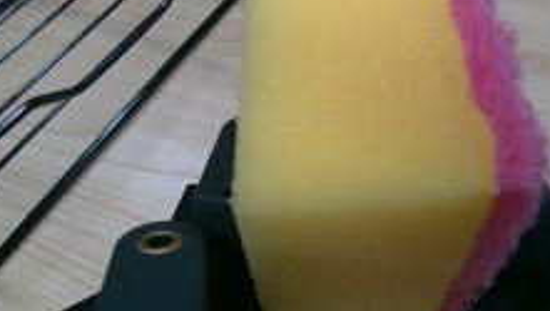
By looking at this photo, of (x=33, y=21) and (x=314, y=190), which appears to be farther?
(x=33, y=21)

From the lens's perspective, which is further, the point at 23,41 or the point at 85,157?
the point at 23,41

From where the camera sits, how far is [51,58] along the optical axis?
10.07 inches

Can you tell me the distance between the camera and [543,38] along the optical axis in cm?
22.9

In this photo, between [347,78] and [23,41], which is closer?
[347,78]

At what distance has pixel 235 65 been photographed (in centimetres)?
23.9

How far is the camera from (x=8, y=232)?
0.203m

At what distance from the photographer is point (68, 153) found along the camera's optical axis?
0.726 ft

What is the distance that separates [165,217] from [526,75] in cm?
15.6

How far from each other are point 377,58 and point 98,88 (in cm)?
21.2

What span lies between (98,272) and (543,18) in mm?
213

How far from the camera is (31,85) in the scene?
0.246m

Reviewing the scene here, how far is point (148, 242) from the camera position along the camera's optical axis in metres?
0.077

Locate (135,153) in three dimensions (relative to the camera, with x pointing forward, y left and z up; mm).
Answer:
(218, 54, 1)

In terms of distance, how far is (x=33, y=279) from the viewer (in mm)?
192

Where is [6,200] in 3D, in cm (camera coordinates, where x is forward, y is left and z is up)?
(21.2, 10.1, -1.7)

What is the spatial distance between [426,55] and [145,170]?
17.8 centimetres

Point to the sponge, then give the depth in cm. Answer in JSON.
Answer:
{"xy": [369, 128], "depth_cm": 4.4}
